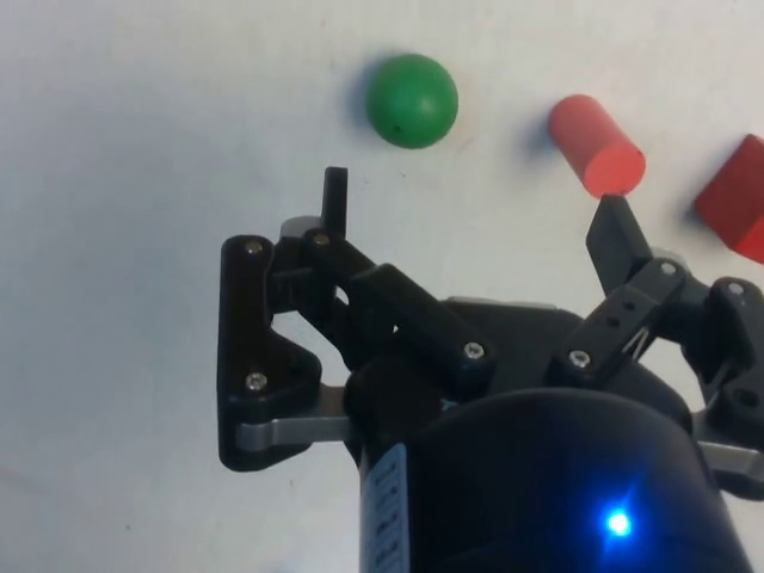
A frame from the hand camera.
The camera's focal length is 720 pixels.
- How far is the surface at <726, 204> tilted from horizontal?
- About 87 deg.
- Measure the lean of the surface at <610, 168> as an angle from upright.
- About 83 deg.
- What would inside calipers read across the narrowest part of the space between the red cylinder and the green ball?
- About 2.2 inches.
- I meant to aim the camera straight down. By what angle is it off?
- About 36 deg.
